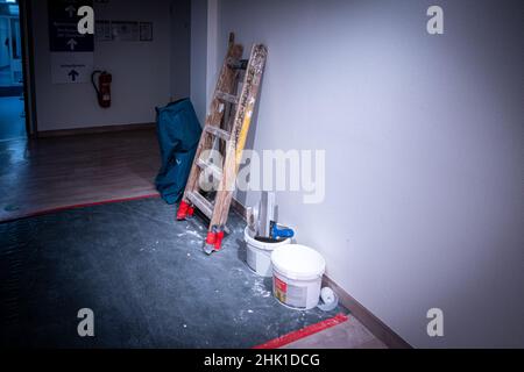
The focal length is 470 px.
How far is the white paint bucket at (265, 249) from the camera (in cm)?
289.6
